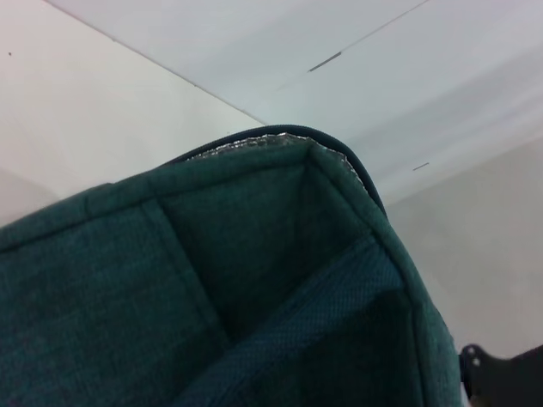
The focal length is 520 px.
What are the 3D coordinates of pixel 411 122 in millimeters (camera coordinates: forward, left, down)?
(917, -242, -141)

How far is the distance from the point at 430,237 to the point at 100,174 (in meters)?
1.287

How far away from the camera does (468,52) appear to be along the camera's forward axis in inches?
28.72

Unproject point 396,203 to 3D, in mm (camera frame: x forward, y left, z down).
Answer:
(1509, -358, 1)

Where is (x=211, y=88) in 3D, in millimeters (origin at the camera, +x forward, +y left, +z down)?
(571, 65, -125)

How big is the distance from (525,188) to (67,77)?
4.490ft

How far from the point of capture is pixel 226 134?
58.5cm

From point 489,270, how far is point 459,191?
235mm

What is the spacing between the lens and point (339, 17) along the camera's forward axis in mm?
531

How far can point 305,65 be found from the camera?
0.597 m

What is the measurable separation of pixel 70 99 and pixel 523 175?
1.369 meters

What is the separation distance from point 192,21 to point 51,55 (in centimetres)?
13.8

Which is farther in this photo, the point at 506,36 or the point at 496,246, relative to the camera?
the point at 496,246

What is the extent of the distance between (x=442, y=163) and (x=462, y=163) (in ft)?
0.391

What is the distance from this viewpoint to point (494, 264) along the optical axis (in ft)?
4.831

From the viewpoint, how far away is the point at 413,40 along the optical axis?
0.637m

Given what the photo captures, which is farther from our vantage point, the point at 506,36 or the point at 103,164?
the point at 506,36

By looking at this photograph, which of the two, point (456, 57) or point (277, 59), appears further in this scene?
point (456, 57)

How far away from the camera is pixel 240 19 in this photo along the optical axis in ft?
1.561

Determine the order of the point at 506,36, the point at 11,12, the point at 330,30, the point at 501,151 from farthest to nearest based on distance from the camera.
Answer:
the point at 501,151 > the point at 506,36 > the point at 330,30 > the point at 11,12

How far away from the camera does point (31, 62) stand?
0.336m

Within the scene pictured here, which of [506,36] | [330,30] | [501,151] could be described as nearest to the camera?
[330,30]

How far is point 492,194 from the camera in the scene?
1464 mm
